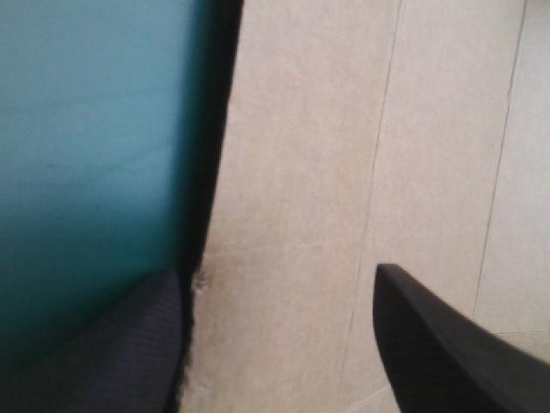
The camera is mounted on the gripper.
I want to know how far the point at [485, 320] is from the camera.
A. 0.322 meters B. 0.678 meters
A
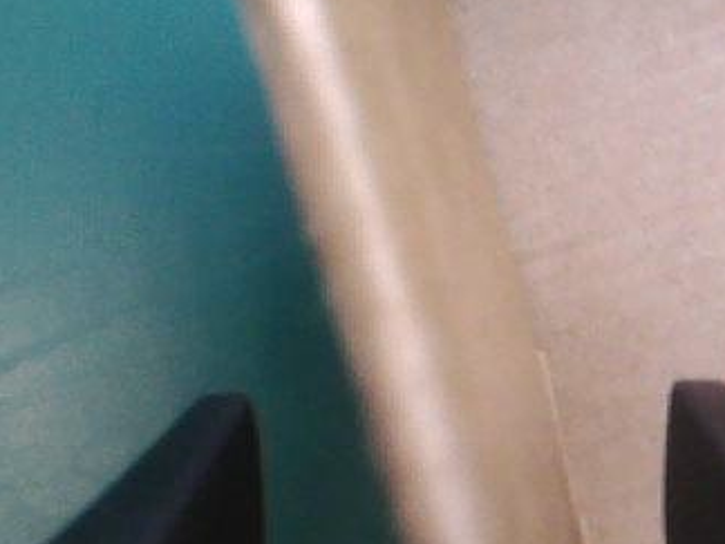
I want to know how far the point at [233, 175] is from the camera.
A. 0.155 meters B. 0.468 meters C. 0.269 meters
A
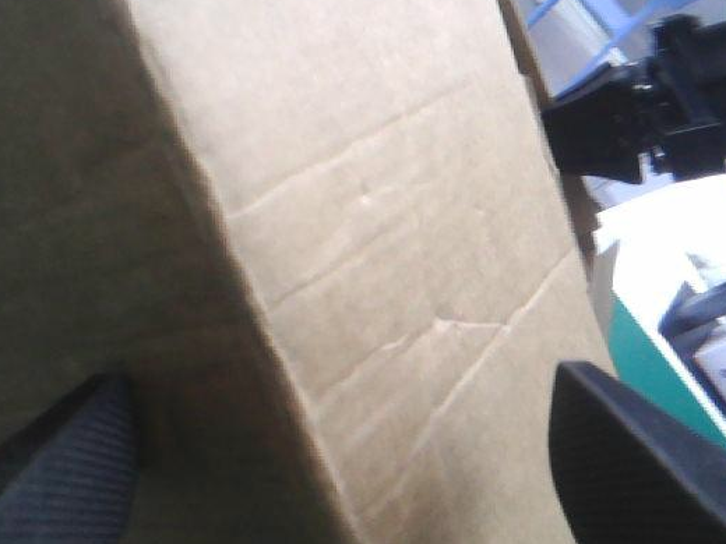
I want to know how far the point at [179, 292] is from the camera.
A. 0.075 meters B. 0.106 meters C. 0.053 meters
B
